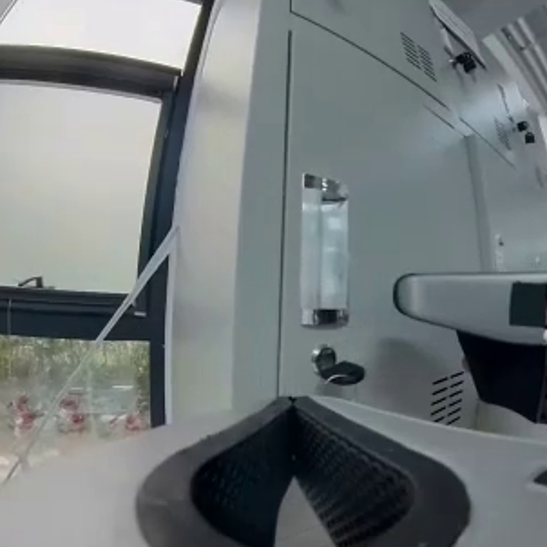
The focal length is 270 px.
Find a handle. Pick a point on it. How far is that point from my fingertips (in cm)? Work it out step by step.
Where the fingertips would meet: at (304, 391), depth ≈ 11.0 cm
Handle: at (325, 249), depth ≈ 19.1 cm
Forward = object depth - fingertip depth = 19.1 - 11.0 = 8.1 cm
Right of the fingertips ≈ 1.9 cm
Down from the fingertips ≈ -6.5 cm
Total distance = √(forward² + right² + down²) = √(8.1² + 1.9² + (-6.5)²) = 10.6 cm
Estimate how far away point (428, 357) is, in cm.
23.7
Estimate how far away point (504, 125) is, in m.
0.46
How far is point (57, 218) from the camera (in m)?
0.73
